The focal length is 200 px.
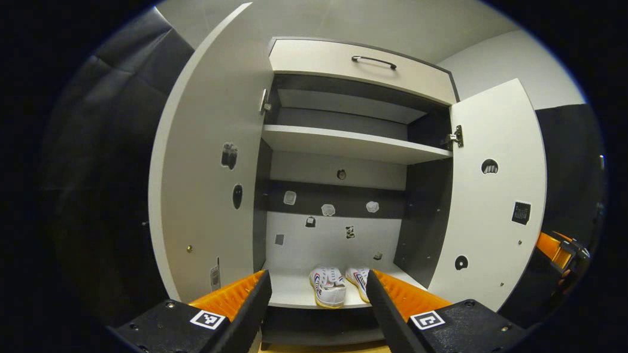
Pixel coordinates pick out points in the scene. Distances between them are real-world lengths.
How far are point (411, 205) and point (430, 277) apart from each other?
29.2cm

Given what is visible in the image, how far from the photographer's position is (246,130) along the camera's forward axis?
0.986 ft

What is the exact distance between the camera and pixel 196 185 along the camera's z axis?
164mm

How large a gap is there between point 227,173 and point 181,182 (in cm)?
10.5

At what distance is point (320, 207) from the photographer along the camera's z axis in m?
0.639

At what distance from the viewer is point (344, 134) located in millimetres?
381

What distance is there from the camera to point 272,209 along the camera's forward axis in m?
0.626

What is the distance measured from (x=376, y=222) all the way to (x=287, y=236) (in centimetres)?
32.6

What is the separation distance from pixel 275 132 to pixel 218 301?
356 millimetres

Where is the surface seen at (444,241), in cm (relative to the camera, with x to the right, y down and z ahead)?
(33.7, 18.5, 38.4)

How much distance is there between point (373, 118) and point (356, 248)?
0.543 metres

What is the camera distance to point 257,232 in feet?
1.618

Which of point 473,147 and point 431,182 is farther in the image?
point 431,182

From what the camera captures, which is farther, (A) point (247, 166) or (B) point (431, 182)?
(B) point (431, 182)

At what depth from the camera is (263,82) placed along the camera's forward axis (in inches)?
13.12

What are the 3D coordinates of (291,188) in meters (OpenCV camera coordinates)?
(-0.076, 0.044, 0.633)

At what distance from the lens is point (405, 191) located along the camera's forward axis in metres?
0.655

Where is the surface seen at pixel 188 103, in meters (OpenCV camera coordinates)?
(-0.108, -0.073, 0.128)

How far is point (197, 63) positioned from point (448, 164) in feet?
1.833

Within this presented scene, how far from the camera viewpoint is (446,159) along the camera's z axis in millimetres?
432

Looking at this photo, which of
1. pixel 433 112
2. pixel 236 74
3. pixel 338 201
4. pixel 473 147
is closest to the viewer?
pixel 236 74

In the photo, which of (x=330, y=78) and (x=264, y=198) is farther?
(x=264, y=198)

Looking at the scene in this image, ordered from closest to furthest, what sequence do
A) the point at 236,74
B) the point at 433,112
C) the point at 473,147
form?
the point at 236,74 < the point at 473,147 < the point at 433,112
